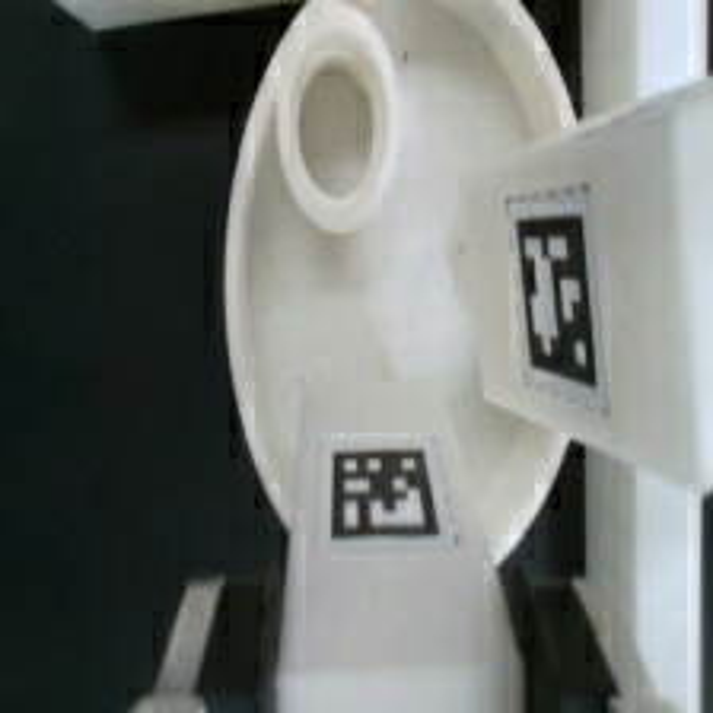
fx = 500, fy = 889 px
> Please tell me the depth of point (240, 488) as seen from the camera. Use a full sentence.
The estimated depth of point (240, 488) from the camera is 16.7 cm.
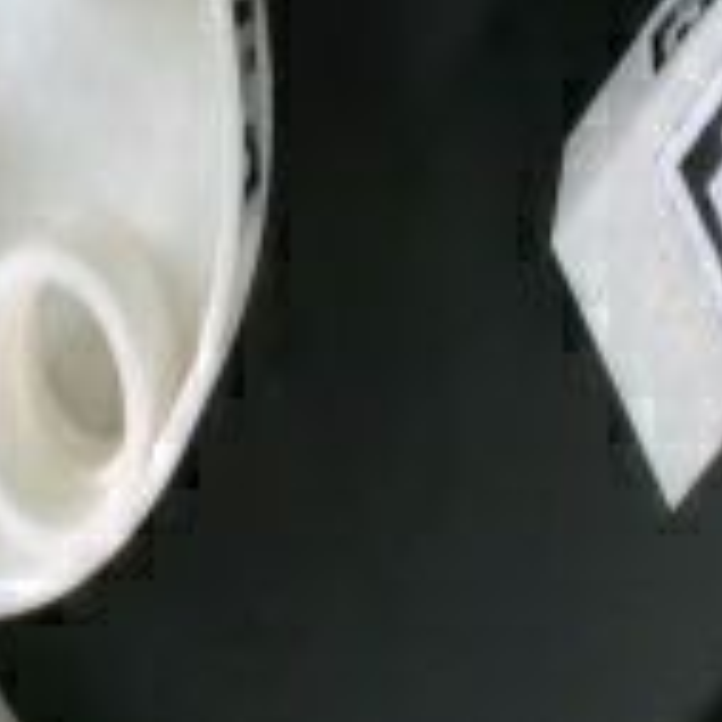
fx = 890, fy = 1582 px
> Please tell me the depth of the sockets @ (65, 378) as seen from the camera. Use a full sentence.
The estimated depth of the sockets @ (65, 378) from the camera is 18.7 cm.
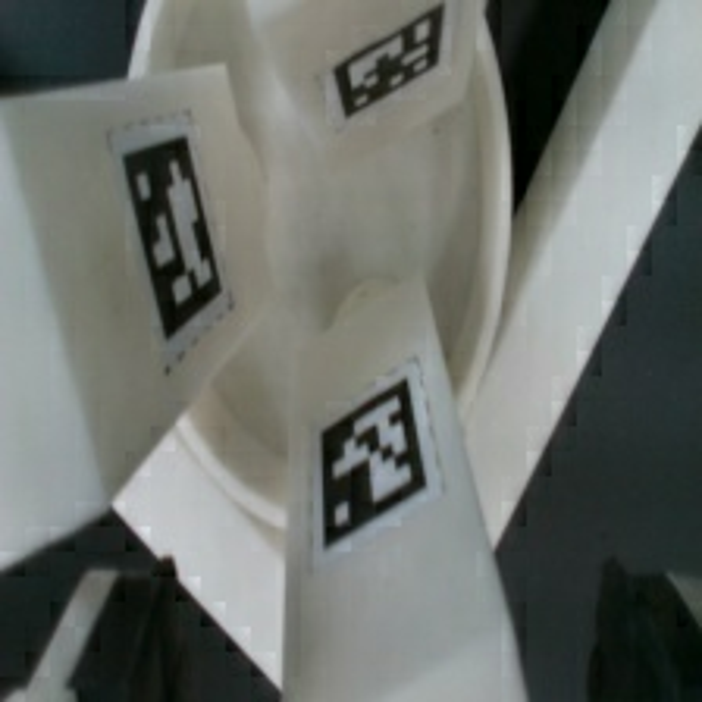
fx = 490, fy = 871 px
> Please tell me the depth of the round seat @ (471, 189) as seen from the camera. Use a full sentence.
The estimated depth of the round seat @ (471, 189) from the camera is 14.4 cm.
